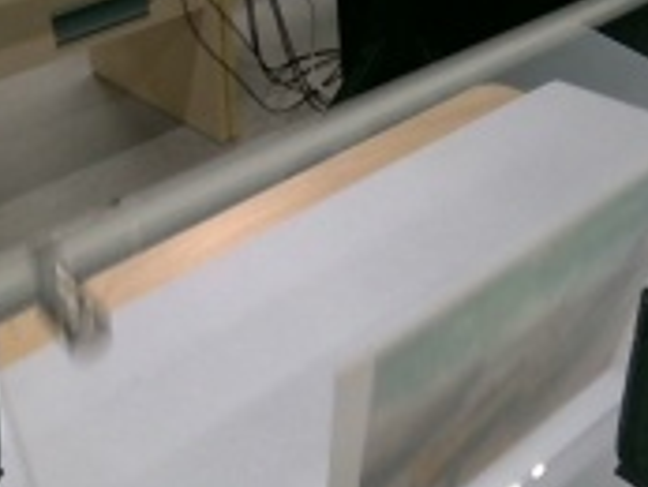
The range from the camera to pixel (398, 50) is 155.3 cm.
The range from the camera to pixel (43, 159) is 177.3 cm.
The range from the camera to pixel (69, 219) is 159.1 cm.
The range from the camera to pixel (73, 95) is 201.9 cm.
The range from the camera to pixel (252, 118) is 188.4 cm.
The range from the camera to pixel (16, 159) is 177.2 cm.
